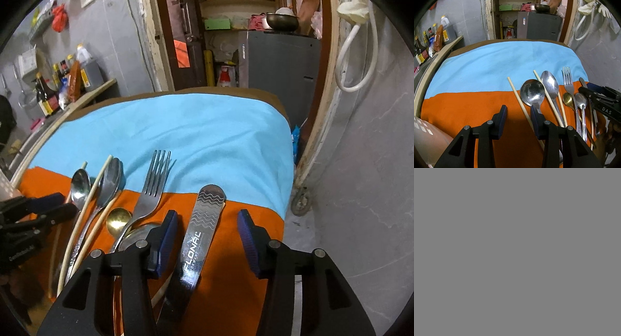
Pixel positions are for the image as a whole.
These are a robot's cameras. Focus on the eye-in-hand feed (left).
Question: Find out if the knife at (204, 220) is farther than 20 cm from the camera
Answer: no

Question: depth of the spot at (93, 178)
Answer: 15.7 cm

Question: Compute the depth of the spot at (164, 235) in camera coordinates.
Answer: 8.5 cm

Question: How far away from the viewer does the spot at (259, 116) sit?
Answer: 17.4 cm

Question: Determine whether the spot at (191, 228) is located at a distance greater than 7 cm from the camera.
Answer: yes

